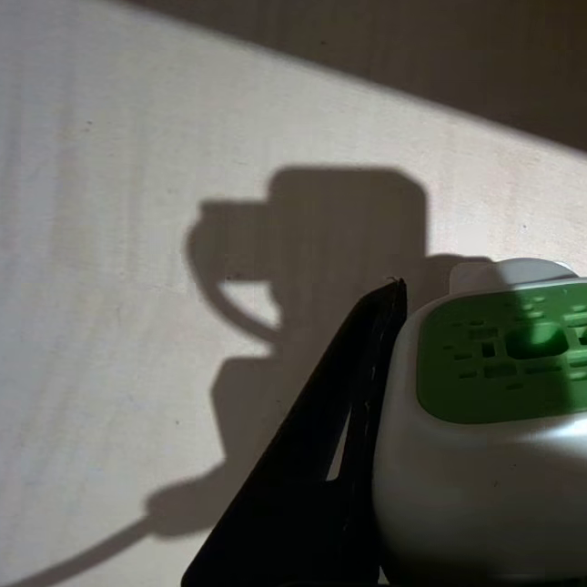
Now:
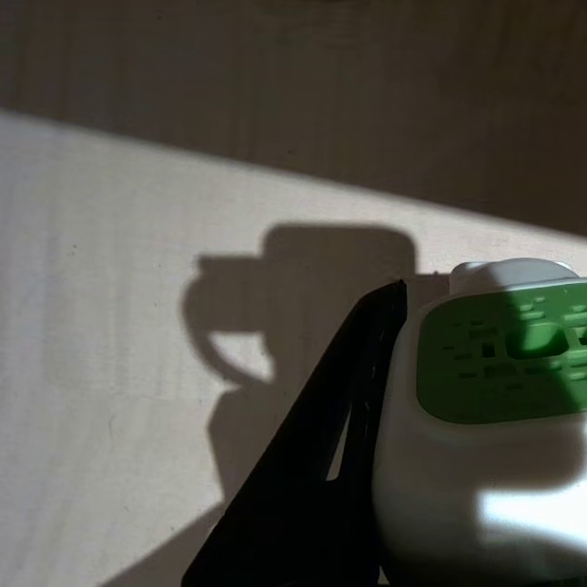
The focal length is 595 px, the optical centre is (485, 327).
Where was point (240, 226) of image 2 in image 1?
[263, 117]
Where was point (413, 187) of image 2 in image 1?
[446, 92]
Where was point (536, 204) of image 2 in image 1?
[572, 123]
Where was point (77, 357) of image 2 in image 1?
[88, 238]
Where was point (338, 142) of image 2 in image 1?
[370, 37]
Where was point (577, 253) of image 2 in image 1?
out of view
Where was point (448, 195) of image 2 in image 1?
[481, 105]
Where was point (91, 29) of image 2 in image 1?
out of view
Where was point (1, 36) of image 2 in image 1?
out of view
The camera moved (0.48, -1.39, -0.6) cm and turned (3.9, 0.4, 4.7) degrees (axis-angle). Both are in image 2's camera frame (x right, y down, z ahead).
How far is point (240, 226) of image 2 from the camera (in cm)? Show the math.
Match in image 1: (263, 117)
Lens distortion: small
Without the rotation = (263, 117) rotated by (-3.9, -0.4, -4.7) degrees = (248, 180)
Shift in y = 180 - 226 = -46 px
Pixels from centre = 180 - 327 = -147 px
Depth = (focal length * move down - pixels from centre * move ahead) / shift = (595 * (-1.39) - (-147) * (-0.6)) / (-46) = (-827.05 - 88.2) / (-46) = -915.25 / (-46) = 19.9 cm
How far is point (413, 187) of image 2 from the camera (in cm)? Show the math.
Match in image 1: (446, 92)
Lens distortion: small
Without the rotation = (446, 92) rotated by (-3.9, -0.4, -4.7) degrees = (426, 142)
Shift in y = 142 - 187 = -45 px
Pixels from centre = 142 - 327 = -185 px
Depth = (focal length * move down - pixels from centre * move ahead) / shift = (595 * (-1.39) - (-185) * (-0.6)) / (-45) = (-827.05 - 111) / (-45) = -938.05 / (-45) = 20.8 cm
